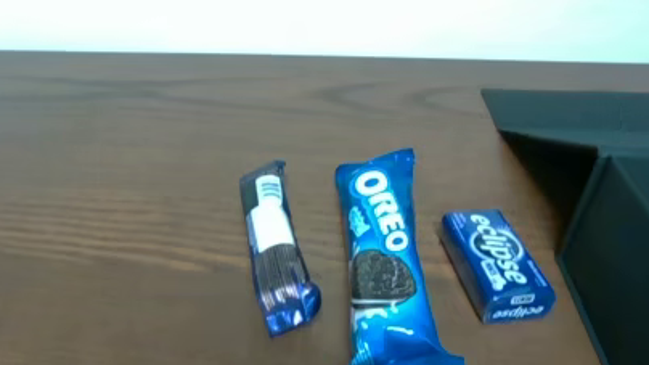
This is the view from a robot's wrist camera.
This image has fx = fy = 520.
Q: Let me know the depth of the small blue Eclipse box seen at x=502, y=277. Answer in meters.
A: 0.29 meters, roughly.
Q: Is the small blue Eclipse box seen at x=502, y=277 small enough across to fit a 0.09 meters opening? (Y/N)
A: Y.
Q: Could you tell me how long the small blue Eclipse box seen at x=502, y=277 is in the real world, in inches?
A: Around 3 inches, longest side.
